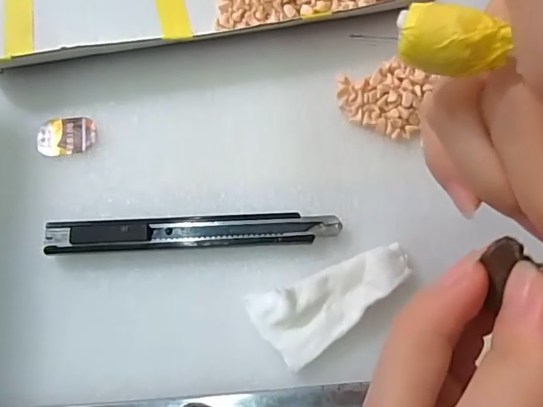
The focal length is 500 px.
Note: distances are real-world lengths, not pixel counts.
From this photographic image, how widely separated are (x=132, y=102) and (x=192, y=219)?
7.5cm

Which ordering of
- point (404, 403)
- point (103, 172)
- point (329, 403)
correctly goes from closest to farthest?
point (404, 403) → point (329, 403) → point (103, 172)

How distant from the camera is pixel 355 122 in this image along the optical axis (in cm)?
25.7

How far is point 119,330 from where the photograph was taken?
0.223 metres

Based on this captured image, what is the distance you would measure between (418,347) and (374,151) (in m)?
0.148

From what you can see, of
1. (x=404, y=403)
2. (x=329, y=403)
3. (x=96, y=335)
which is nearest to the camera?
(x=404, y=403)

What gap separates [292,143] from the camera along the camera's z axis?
25.8cm

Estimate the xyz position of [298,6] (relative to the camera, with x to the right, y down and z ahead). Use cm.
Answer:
(1.4, -10.5, 26.5)

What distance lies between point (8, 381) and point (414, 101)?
22.6cm

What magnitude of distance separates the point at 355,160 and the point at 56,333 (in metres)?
0.163

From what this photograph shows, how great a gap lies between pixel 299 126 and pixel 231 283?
89 millimetres

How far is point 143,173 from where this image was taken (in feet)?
0.811

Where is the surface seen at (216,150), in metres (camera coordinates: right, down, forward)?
(-0.028, -0.027, 0.253)

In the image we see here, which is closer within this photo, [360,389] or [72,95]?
[360,389]

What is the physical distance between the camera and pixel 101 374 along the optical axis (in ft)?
0.697

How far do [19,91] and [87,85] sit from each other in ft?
0.115

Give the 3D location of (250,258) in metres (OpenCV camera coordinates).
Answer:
(-0.010, 0.026, 0.236)

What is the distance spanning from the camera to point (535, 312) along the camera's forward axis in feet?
0.359

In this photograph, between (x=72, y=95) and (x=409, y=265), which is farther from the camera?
(x=72, y=95)

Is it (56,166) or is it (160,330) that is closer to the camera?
(160,330)

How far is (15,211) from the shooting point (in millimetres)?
244

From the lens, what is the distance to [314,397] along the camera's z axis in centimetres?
20.2

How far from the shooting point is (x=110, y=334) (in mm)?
222
